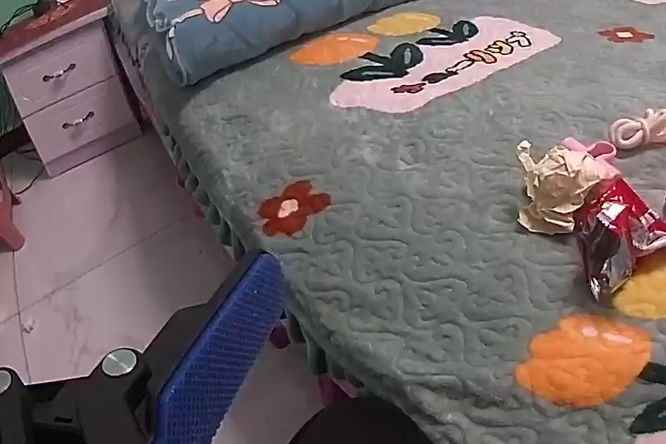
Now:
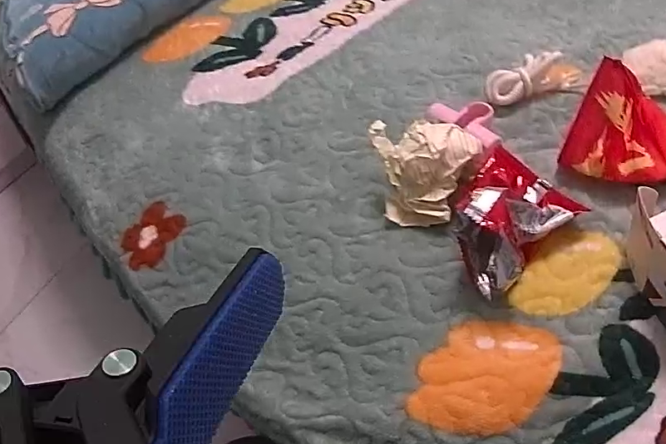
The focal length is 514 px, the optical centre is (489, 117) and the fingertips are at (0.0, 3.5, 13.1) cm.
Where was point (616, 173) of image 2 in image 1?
out of view
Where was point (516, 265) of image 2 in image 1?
[628, 270]
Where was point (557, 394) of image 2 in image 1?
[643, 380]
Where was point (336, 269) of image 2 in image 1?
[468, 257]
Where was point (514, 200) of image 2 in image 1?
[632, 219]
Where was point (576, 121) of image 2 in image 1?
out of view
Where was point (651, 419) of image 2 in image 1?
out of view
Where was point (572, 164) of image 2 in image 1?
out of view
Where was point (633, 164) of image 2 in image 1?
out of view
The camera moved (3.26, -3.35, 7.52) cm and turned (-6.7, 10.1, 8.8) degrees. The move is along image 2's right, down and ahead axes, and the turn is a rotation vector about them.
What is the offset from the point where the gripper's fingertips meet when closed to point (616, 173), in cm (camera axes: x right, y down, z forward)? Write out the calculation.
Same point in image 1: out of view, so can't triangulate
Depth ~ 36.9 cm
Right of the camera ~ 9.4 cm
Down from the camera ~ 4.1 cm
From the fingertips = (right, down, depth) - fingertips = (9.4, 4.1, 36.9) - (0.0, 3.5, 13.1) = (9.4, 0.6, 23.8) cm
Would closing now pinch that exact spot? no
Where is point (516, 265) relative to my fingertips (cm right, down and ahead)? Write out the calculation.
Same point in image 1: (628, 270)
Lens distortion: small
Without the rotation = (628, 270) rotated by (6.7, -10.1, -8.8) degrees = (548, 188)
Disparity in y = 188 - 265 = -77 px
Pixels from centre = 188 - 117 = 71 px
Depth = (focal length * move down - pixels from centre * move ahead) / disparity = (514 * (-3.35) - 71 * 7.52) / (-77) = (-1721.9 - 533.92) / (-77) = -2255.82 / (-77) = 29.3 cm
Right of the camera ~ 1.6 cm
Down from the camera ~ 8.7 cm
From the fingertips = (right, down, depth) - fingertips = (1.6, 8.7, 29.3) - (0.0, 3.5, 13.1) = (1.6, 5.2, 16.2) cm
Would closing now pinch that exact spot? no
